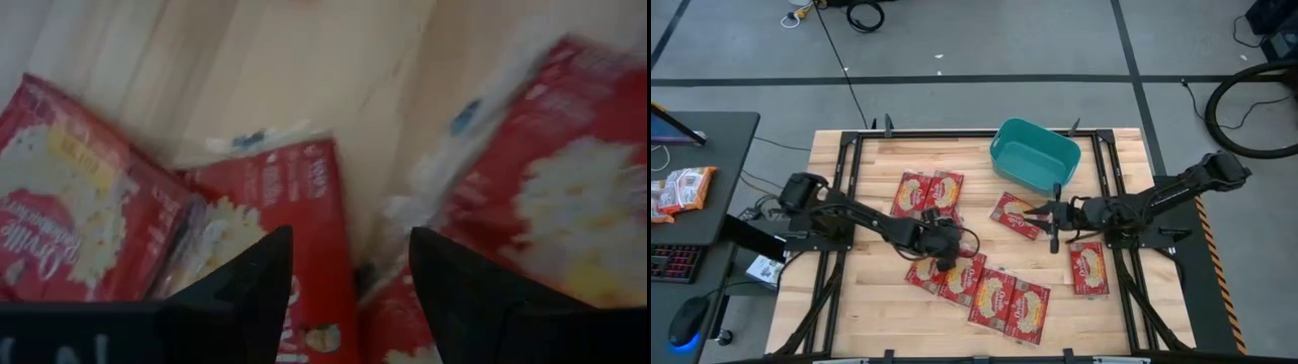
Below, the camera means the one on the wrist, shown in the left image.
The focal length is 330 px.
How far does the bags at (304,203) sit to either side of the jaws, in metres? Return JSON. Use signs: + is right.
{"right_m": -0.019}
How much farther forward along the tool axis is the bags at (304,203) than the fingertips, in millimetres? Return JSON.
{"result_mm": 30}
